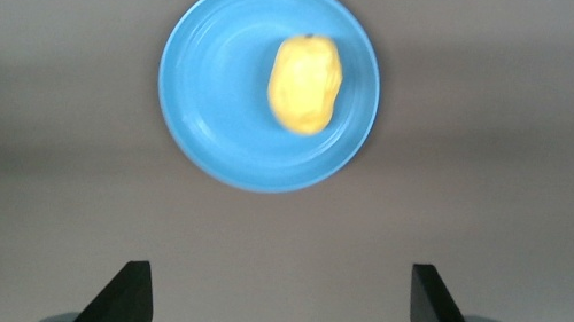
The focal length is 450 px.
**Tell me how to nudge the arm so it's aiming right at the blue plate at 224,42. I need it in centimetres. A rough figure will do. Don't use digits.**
seven centimetres to the left / nine centimetres up

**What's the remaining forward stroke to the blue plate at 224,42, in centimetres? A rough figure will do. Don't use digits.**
twenty-five centimetres

